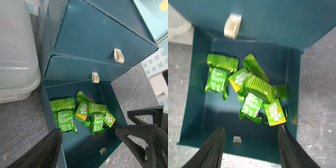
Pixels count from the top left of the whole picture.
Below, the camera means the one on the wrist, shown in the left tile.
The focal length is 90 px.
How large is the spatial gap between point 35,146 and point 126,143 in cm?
14.8

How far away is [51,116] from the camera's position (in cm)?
19.5

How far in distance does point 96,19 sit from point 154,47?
0.132m

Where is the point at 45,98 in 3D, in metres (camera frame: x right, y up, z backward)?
(-0.075, -0.028, -0.214)

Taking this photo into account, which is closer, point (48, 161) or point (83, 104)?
point (48, 161)

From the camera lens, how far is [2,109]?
222 millimetres

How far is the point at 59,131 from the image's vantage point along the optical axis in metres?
0.103

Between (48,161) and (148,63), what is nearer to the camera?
(48,161)

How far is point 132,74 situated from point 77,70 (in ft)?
1.435

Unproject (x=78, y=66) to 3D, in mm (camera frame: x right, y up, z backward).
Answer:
(-7, 30, -170)

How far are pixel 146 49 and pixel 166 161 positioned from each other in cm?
16.2

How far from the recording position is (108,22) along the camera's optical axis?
0.106m

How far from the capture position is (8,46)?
140 mm

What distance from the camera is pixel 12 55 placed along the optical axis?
0.138 m

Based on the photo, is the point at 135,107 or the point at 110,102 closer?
the point at 110,102

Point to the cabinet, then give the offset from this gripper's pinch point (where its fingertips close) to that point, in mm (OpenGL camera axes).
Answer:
(93, 36), offset (-10, 106, -27)

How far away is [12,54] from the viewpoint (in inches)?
5.47

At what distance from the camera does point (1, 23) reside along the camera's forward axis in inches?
5.87
